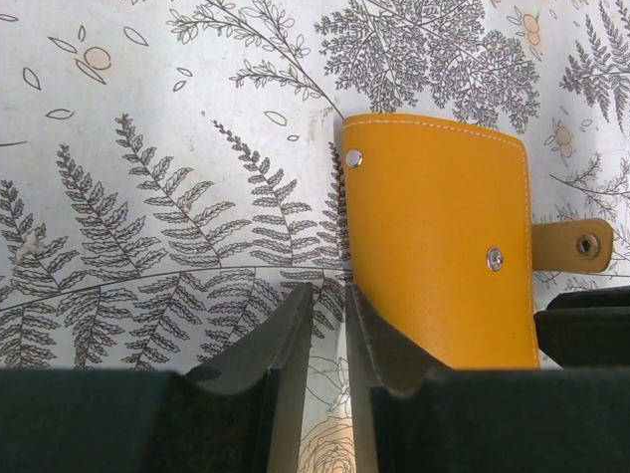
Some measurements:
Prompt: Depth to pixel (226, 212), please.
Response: 14.6 centimetres

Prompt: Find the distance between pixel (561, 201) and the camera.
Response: 20.9 centimetres

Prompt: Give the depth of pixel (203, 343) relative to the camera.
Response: 13.8 centimetres

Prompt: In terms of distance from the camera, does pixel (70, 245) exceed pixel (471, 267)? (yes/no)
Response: No

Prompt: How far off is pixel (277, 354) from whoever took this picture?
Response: 8.7 centimetres

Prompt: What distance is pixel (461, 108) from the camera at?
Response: 19.0 centimetres

